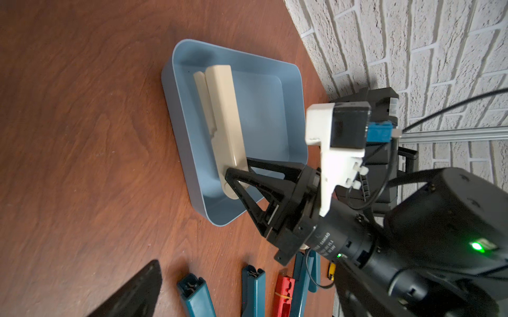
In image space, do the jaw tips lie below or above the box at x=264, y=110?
below

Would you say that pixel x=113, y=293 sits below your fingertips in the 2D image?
yes

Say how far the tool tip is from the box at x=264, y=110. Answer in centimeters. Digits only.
27.6

